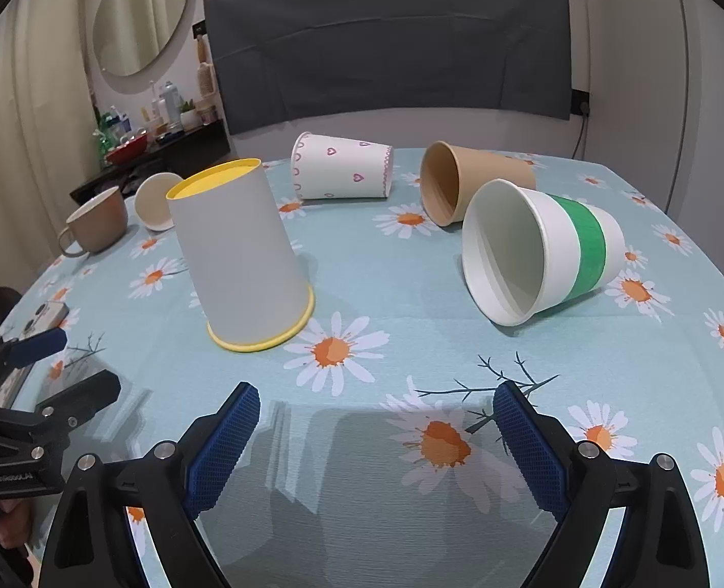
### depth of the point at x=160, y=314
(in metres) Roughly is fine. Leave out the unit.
0.21

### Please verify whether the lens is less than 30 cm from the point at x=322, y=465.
yes

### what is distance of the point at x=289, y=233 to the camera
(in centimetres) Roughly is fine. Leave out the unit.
27

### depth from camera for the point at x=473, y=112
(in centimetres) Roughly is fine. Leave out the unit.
80

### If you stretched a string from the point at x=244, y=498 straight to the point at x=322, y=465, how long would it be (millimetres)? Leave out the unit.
38

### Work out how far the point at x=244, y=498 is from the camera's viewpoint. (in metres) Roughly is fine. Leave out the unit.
0.10

